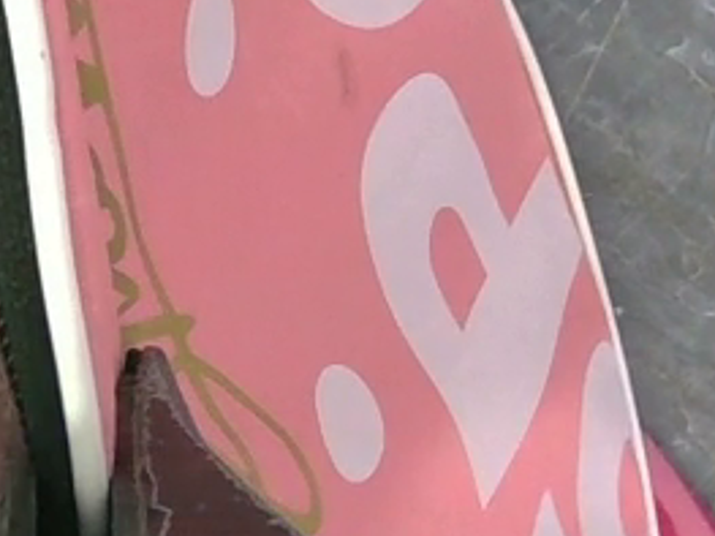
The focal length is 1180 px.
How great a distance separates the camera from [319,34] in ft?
0.650

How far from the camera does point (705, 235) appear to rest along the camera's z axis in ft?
1.151

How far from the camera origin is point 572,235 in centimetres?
32.4

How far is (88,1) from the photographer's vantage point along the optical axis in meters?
0.131

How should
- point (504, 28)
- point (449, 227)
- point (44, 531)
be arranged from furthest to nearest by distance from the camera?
point (504, 28) > point (449, 227) > point (44, 531)

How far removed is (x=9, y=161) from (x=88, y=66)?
3.1 cm

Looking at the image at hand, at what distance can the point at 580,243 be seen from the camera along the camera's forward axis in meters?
0.331

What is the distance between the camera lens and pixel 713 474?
0.384 meters

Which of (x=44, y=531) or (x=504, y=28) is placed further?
(x=504, y=28)

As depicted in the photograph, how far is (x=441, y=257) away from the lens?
234 mm

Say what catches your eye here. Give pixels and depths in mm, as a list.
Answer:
- pink bag (311, 44): 195 mm

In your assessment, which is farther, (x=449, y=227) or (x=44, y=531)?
(x=449, y=227)

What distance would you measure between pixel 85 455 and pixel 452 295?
5.54 inches

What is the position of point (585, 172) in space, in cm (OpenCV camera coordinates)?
(5.9, -2.6, 33.8)

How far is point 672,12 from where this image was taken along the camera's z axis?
0.323 m

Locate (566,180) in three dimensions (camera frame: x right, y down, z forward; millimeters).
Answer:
(53, -23, 328)

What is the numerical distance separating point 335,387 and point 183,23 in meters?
0.063

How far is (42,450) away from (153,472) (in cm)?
1.2
